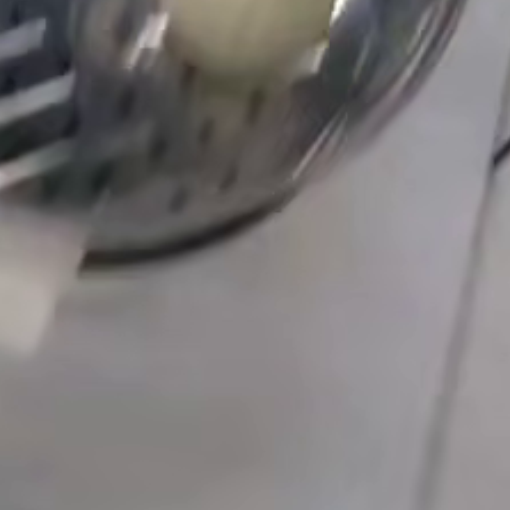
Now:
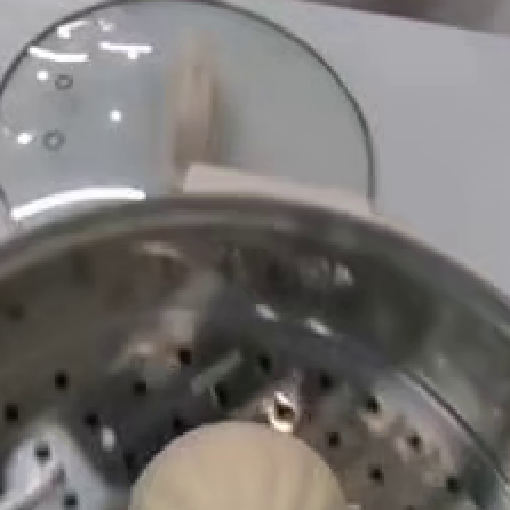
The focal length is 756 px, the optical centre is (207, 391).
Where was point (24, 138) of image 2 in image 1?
out of view
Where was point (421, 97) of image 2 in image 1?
out of view
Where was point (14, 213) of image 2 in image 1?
out of view
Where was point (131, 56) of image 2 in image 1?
out of view
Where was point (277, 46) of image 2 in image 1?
out of view
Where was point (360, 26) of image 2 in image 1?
out of view
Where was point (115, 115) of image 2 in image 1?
out of view
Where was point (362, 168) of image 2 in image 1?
out of view
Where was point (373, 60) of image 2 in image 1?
out of view
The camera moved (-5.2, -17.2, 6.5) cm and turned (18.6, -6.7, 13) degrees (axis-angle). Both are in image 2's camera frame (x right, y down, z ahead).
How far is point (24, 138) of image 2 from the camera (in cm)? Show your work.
Match in image 1: out of view, so can't triangulate
Depth ≈ 55.9 cm
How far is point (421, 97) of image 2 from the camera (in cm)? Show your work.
Match in image 1: out of view, so can't triangulate
Depth ≈ 60.5 cm
